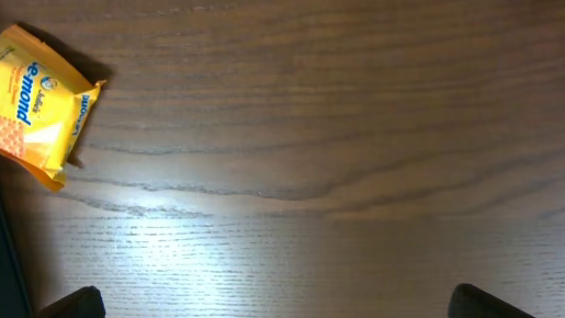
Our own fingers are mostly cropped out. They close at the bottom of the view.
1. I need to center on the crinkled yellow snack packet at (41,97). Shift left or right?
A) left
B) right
A) left
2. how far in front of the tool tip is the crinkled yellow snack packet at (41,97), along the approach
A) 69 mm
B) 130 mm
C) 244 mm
B) 130 mm
